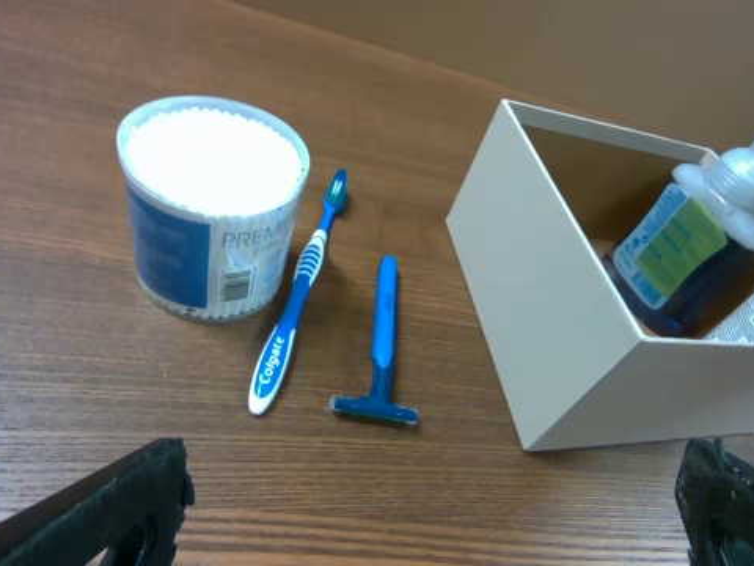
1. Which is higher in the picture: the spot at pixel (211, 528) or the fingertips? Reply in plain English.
The fingertips are higher in the picture.
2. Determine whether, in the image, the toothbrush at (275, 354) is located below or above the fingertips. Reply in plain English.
The toothbrush at (275, 354) appears above the fingertips in the image.
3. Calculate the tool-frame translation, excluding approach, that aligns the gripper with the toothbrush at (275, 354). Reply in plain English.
Move the gripper 7.7 cm left and 6.7 cm down.
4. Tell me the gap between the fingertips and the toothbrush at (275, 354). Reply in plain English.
It measures 17.0 cm.
